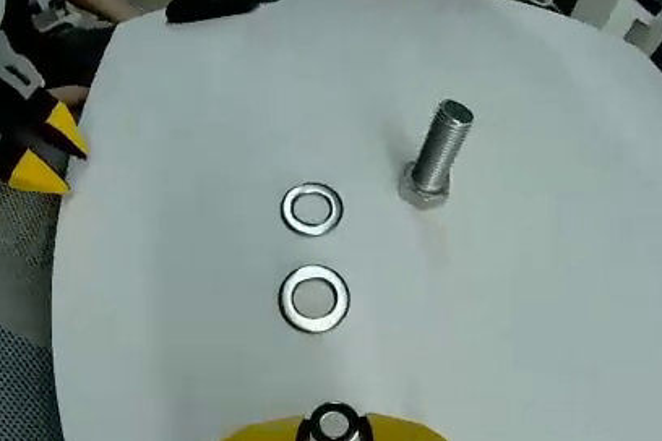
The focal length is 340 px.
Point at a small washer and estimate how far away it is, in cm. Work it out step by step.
Pixel: (322, 325)
Opposite edges: (279, 299), (348, 299)
Size in the image = 348 − 279 = 69 px
Actual size ≈ 3.5 cm
Depth = focal length × actual size ÷ size in the image = 340 × 3.5 ÷ 69 = 17.2 cm
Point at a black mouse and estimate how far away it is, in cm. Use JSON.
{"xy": [210, 0], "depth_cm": 28.3}
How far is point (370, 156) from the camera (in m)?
0.214
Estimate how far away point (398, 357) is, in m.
0.163
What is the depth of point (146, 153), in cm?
21.5
